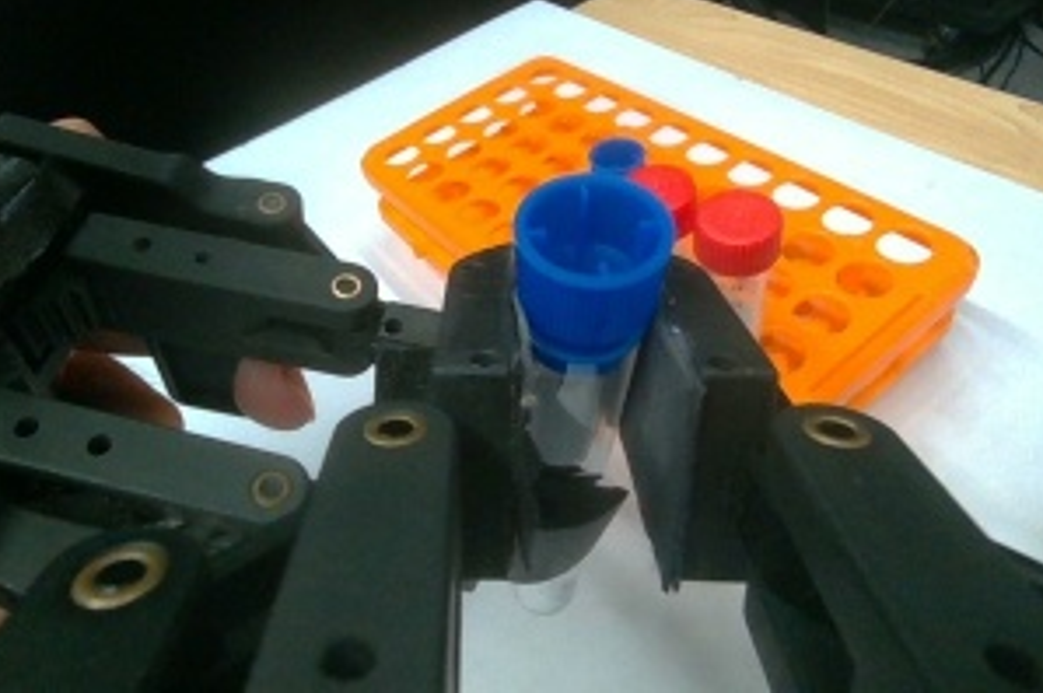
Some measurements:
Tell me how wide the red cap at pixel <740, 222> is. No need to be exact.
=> 2 cm
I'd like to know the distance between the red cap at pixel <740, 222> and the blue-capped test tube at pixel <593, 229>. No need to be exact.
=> 12 cm
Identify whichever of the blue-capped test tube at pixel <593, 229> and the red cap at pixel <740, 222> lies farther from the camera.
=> the red cap
